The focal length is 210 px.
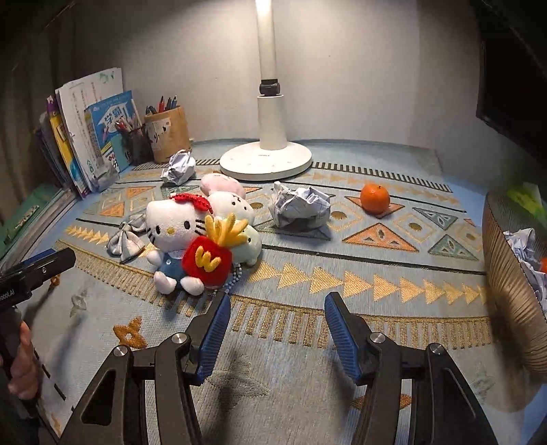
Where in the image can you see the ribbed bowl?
[505,274]

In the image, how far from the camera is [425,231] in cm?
21.2

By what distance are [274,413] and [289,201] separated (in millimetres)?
170

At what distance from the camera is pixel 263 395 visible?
110 millimetres

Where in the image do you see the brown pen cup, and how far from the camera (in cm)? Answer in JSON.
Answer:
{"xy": [168, 138], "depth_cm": 37.2}

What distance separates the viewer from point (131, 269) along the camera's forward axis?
190 millimetres

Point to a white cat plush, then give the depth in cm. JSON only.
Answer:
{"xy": [172, 236], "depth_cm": 15.3}

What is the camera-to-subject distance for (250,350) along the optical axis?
0.134 meters

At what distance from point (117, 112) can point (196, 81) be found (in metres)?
0.231

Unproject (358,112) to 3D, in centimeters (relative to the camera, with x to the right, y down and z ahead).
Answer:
(16.1, -25.5, 33.3)

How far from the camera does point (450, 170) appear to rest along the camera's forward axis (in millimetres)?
335

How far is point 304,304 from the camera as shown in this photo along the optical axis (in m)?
0.159

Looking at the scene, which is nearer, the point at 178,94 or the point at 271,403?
the point at 271,403

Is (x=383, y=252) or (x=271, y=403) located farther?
(x=383, y=252)

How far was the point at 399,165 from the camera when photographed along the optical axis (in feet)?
1.118

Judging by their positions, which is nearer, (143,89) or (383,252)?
(383,252)

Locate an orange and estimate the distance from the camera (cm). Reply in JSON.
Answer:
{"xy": [375, 198], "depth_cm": 22.2}

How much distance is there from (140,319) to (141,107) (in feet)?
1.838

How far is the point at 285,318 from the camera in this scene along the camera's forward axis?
15.1 cm

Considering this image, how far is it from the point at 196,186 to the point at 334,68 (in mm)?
335

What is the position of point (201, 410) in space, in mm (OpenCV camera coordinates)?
(-49, 111, 100)
